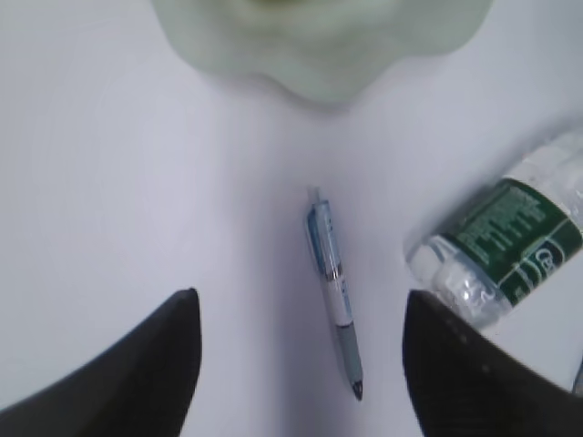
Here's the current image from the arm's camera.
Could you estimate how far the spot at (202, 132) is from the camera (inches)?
10.9 inches

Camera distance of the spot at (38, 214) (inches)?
10.9 inches

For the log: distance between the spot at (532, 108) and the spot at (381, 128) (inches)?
3.9 inches

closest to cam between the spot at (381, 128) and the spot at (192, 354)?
The spot at (192, 354)

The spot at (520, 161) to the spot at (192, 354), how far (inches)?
9.2 inches

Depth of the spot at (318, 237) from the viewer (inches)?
11.2 inches

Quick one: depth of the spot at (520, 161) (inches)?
10.6 inches

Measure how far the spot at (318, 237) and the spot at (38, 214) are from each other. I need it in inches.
6.8 inches

